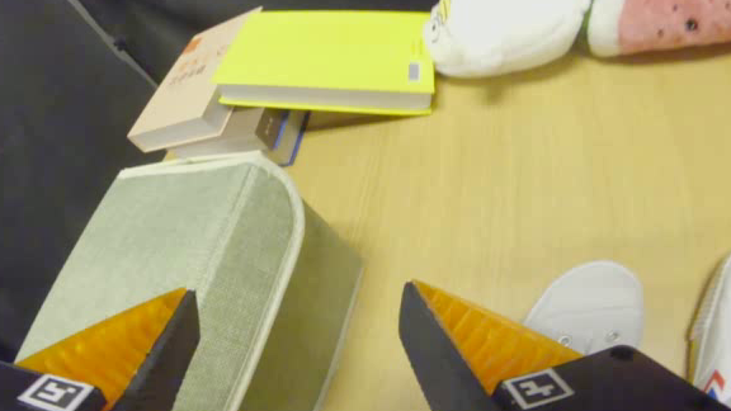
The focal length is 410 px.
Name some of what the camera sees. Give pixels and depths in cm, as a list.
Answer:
- grey-green fabric storage box (212, 293): 21.4 cm
- white plush toy (507, 14): 34.0 cm
- wooden table (593, 154): 32.8 cm

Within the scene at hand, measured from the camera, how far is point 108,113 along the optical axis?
77.4cm

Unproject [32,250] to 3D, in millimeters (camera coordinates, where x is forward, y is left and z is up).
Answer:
(695, 729, -167)

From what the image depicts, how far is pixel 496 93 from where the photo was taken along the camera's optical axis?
414mm

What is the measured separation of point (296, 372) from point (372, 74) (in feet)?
1.103

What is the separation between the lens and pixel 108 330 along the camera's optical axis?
4.07 inches

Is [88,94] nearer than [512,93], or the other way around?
[512,93]

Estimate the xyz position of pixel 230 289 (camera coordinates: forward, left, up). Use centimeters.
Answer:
(22.5, 7.5, -5.9)

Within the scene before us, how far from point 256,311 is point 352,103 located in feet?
0.917

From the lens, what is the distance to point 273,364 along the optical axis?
25.0 cm

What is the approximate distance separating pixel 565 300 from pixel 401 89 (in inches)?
11.15

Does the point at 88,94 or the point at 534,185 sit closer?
the point at 534,185

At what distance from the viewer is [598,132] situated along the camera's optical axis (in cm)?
33.5

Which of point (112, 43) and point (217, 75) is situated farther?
point (112, 43)

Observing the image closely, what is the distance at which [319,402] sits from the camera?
29.3 cm

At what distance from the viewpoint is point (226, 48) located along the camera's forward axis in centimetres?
48.5

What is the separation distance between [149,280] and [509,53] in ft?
1.253

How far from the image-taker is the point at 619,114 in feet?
1.088
